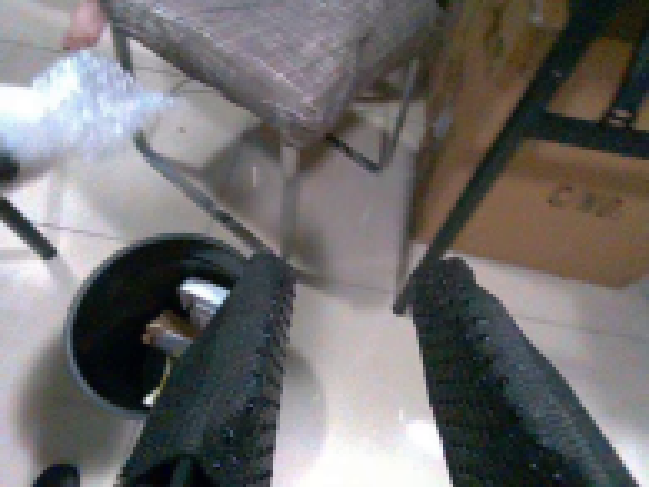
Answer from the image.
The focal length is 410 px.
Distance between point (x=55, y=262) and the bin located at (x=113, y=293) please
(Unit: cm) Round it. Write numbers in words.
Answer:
thirty-three centimetres
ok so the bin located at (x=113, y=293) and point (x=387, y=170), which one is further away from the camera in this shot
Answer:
point (x=387, y=170)
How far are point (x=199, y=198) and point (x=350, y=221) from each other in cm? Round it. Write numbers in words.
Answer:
thirty-four centimetres
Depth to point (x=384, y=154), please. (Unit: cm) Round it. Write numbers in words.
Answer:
one hundred two centimetres
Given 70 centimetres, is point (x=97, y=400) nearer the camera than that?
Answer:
yep
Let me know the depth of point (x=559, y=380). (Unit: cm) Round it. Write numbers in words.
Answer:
six centimetres
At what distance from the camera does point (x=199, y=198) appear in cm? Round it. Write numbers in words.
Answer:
ninety-two centimetres
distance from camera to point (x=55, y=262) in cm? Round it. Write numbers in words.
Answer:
eighty-one centimetres
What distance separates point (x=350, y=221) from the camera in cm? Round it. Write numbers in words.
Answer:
ninety-four centimetres
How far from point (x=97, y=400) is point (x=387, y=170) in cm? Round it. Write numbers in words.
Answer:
seventy-eight centimetres
